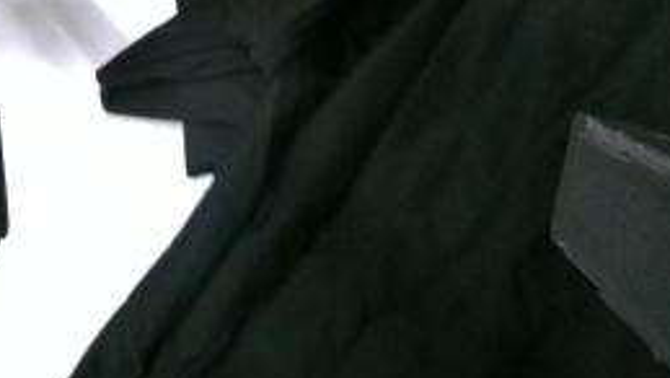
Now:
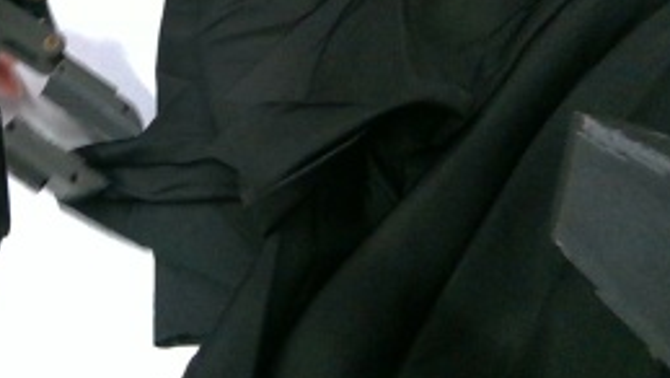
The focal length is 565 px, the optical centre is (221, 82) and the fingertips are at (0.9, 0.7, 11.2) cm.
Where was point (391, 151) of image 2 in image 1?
[360, 25]
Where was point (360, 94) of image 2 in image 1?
out of view
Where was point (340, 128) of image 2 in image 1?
out of view
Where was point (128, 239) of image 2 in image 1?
[159, 119]
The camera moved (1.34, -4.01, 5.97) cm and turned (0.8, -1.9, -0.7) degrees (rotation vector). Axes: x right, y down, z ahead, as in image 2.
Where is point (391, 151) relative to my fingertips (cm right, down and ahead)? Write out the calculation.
Same point in image 1: (360, 25)
Lens distortion: small
With the camera's turn undone = (360, 25) rotated by (-0.8, 1.9, 0.7) degrees = (380, 34)
Parallax in y = 34 - 151 = -117 px
Pixels from centre = 34 - 82 = -48 px
Depth = (focal length × move down - pixels from centre × move ahead) / parallax = (565 × (-4.01) - (-48) × 5.97) / (-117) = (-2265.65 - (-286.56)) / (-117) = -1979.09 / (-117) = 16.9 cm
Right of the camera = (x - centre x) × depth / focal length = (391 - 221) × 16.9 / 565 = 5.1 cm
Down from the camera = (y - centre y) × depth / focal length = (151 - 82) × 16.9 / 565 = 2.1 cm
From the fingertips = (right, down, depth) - fingertips = (5.1, 2.1, 16.9) - (0.9, 0.7, 11.2) = (4.2, 1.4, 5.7) cm
Between the fingers? no
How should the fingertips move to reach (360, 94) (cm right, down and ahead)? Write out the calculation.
Same point in image 1: out of view, so can't triangulate
Depth by eye ≈ 15.3 cm
Right of the camera = (x - centre x) × depth / focal length = (360 - 221) × 15.3 / 565 = 3.8 cm
Down from the camera = (y - centre y) × depth / focal length = (94 - 82) × 15.3 / 565 = 0.3 cm
From the fingertips = (right, down, depth) - fingertips = (3.8, 0.3, 15.3) - (0.9, 0.7, 11.2) = (2.9, -0.4, 4.1) cm
Between the fingers? no
